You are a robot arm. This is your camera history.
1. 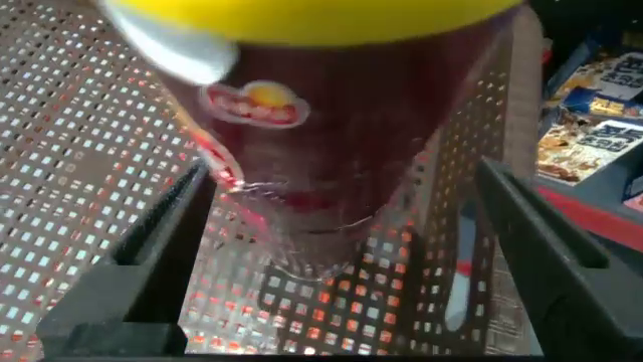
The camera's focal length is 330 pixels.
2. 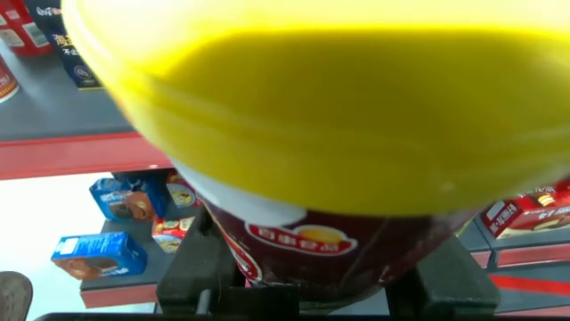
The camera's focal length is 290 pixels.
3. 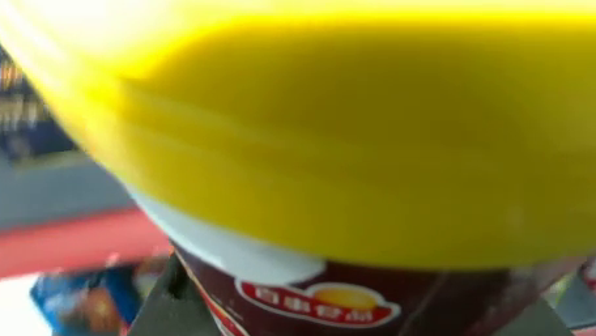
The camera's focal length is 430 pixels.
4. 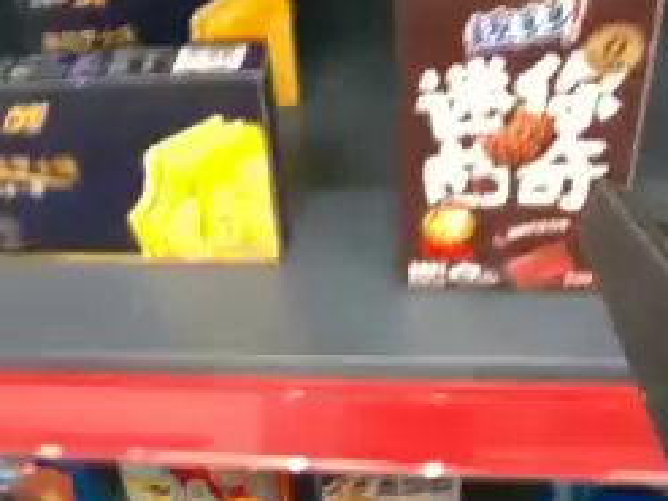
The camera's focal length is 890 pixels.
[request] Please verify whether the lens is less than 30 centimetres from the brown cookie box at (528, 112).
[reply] no
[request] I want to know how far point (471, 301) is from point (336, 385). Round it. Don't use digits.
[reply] seven centimetres
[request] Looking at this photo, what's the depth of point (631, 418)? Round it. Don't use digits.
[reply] thirty-eight centimetres
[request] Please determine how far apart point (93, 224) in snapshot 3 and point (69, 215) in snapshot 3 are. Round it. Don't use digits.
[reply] two centimetres
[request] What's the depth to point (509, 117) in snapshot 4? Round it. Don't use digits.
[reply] thirty-five centimetres
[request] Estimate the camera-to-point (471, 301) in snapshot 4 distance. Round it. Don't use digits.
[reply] forty-one centimetres
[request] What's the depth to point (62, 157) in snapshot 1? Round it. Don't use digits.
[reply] twenty-seven centimetres
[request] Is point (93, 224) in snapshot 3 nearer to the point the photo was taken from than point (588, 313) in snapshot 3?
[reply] yes
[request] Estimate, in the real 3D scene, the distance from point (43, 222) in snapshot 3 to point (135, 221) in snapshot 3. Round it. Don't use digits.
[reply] seven centimetres
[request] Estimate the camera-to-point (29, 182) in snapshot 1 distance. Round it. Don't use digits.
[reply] twenty-six centimetres
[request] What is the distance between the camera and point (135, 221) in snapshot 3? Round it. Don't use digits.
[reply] thirty-three centimetres
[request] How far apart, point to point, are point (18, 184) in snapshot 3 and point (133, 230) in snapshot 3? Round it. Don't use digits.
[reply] twelve centimetres
